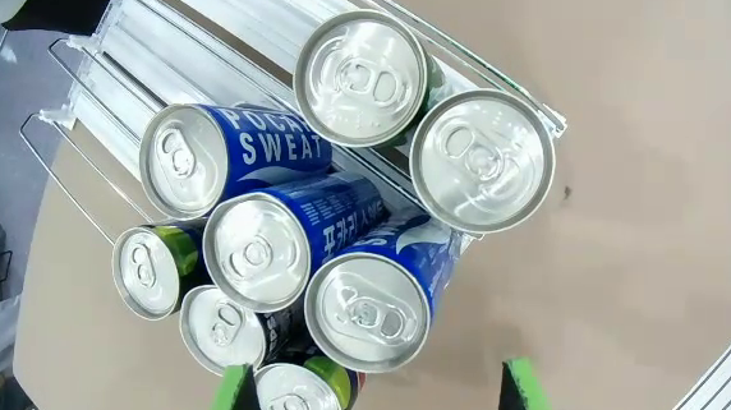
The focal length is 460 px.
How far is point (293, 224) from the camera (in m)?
0.182
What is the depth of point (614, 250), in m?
0.287
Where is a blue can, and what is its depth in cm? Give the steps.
Location: (371, 300)
Edge pixels: (324, 265), (435, 309)
Size in the image = √((435 - 324)² + (309 - 265)²) = 119 px
True size ≈ 4.7 cm
Depth = focal length × true size / size in the image = 460 × 4.7 / 119 = 18.2 cm
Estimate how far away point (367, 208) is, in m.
0.259
